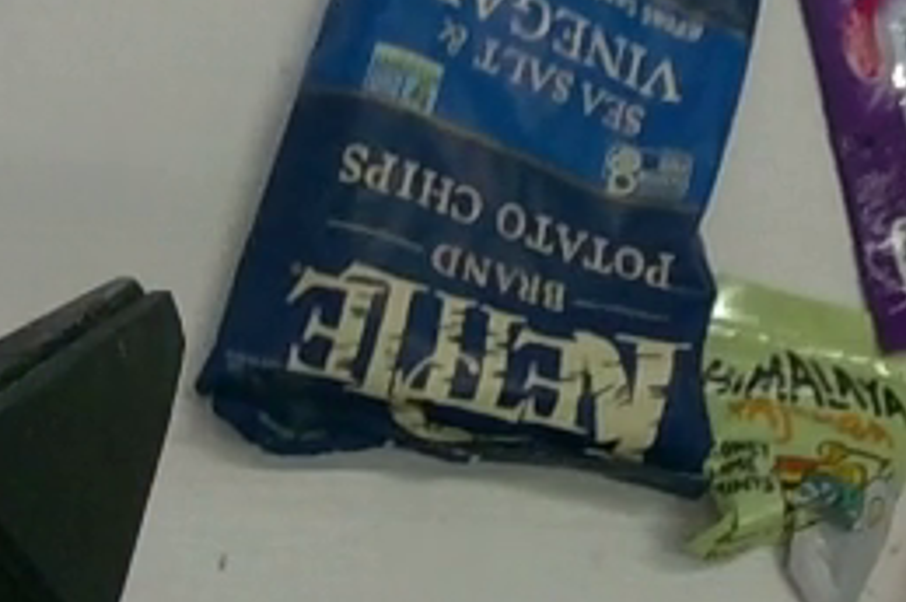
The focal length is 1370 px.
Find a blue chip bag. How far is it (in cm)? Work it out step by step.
Location: (477, 281)
Endpoints: (302, 84), (705, 202)
Size in the image = √((705 - 302)² + (202 - 84)²) = 420 px
True size ≈ 12.5 cm
Distance = focal length · true size / size in the image = 1370 · 12.5 / 420 = 40.8 cm
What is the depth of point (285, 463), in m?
0.37
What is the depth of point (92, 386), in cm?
12.4
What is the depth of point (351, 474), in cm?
37.7
